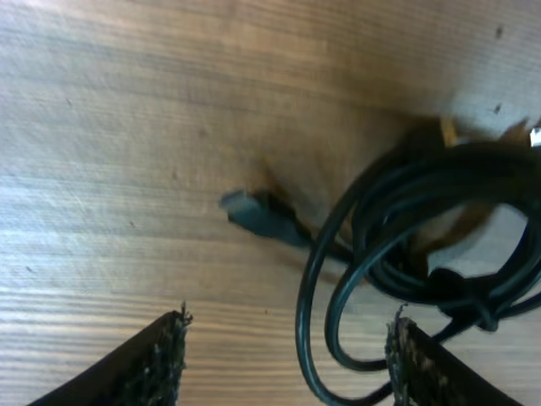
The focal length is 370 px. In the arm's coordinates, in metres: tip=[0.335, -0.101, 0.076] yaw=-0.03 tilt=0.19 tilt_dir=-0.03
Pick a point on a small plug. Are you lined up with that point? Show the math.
Small plug: at (259, 212)
Going straight down, the gripper lands at: (257, 206)
Error right in the picture ~ 0.001 m
Error up in the picture ~ -0.003 m
Picture right, in the arm's axes = (cos(yaw), sin(yaw)) = (cos(-0.03), sin(-0.03)) = (1.000, -0.030)
Picture up, in the arm's axes = (-sin(yaw), cos(yaw)) = (0.030, 1.000)
Move = error right * picture right + error up * picture up = 0.001 * (1.000, -0.030) + (-0.003) * (0.030, 1.000) = (0.001, -0.003) m
Target = tip + move = (0.335, -0.101) + (0.001, -0.003) = (0.336, -0.104) m
Distance to move = sqrt(0.001**2 + (-0.003)**2) = 0.003 m
Lined up (within 0.02 m)? 0.003 < 0.02, so yes
